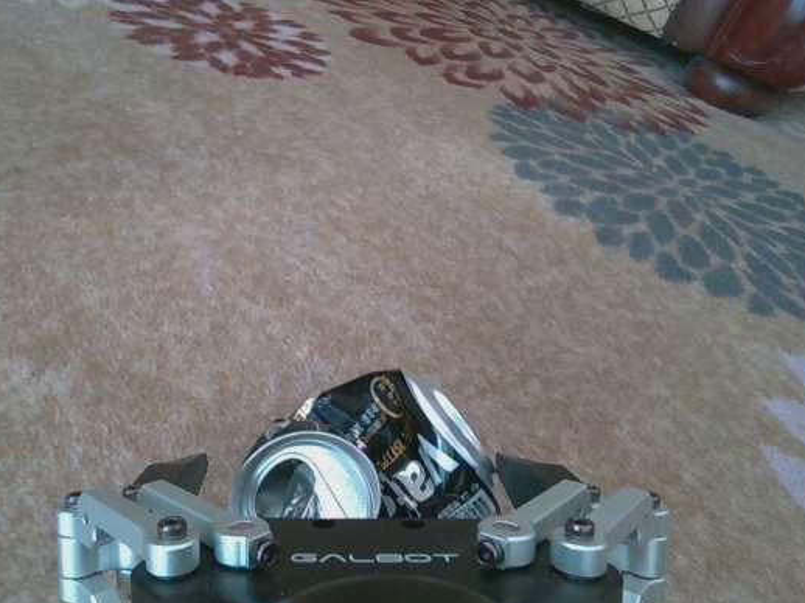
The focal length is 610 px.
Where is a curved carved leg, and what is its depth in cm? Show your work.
Position in the image: (723, 87)
Endpoints: (686, 70), (767, 108)
Size in pixels = √((767 − 686)² + (108 − 70)²) = 89 px
Actual size ≈ 11.0 cm
Depth = focal length × actual size ÷ size in pixels = 610 × 11.0 ÷ 89 = 75.4 cm
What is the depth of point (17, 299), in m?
0.28
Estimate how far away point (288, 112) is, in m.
0.47
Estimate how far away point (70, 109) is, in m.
0.41
